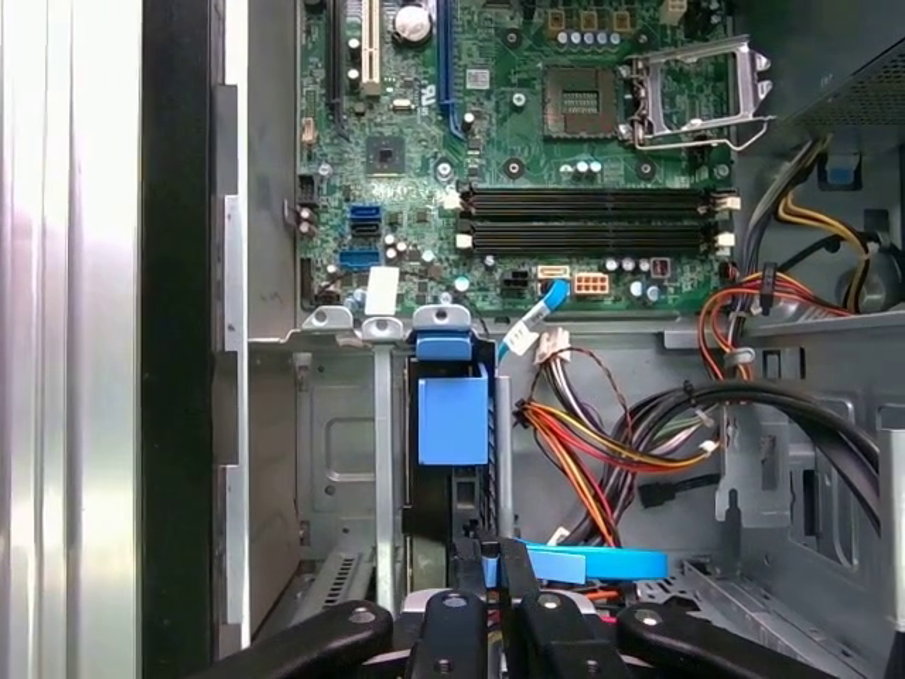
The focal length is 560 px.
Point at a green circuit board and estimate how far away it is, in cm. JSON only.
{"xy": [393, 156], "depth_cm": 31.1}
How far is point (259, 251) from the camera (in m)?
0.250
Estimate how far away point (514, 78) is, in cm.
31.7
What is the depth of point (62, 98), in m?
0.326
